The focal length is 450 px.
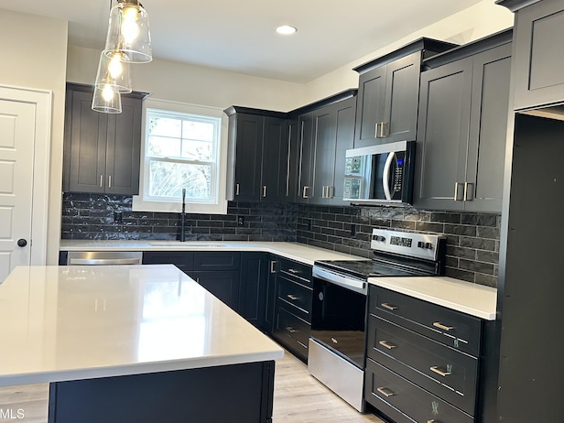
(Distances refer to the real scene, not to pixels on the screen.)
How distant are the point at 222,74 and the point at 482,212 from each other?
3.36 m

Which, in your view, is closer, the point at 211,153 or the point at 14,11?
the point at 14,11

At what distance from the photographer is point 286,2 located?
10.2 feet

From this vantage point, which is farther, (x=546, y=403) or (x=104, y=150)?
(x=104, y=150)

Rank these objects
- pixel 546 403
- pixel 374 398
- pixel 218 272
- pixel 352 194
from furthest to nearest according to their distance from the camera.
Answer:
1. pixel 218 272
2. pixel 352 194
3. pixel 374 398
4. pixel 546 403

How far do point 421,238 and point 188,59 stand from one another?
9.55ft

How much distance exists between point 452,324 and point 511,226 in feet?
1.87

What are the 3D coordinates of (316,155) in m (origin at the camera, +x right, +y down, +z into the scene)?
(0.33, -0.54, 4.34)

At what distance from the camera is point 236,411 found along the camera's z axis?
4.77 ft

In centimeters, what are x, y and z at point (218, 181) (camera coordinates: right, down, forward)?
(-69, -32, 495)

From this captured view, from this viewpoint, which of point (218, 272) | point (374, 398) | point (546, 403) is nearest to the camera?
point (546, 403)

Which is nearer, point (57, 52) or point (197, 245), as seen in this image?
point (57, 52)

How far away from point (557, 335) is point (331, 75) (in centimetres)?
335

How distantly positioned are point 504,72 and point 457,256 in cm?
119

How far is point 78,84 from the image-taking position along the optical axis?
4008 mm

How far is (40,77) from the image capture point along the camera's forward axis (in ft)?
12.0

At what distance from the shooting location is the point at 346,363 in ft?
10.1

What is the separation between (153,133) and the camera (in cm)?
473

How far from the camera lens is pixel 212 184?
497cm

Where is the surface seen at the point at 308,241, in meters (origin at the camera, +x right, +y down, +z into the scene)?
(0.29, 0.33, 5.06)

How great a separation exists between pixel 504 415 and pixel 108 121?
376 cm

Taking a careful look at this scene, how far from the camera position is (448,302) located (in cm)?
227

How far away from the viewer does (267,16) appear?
3.38 m
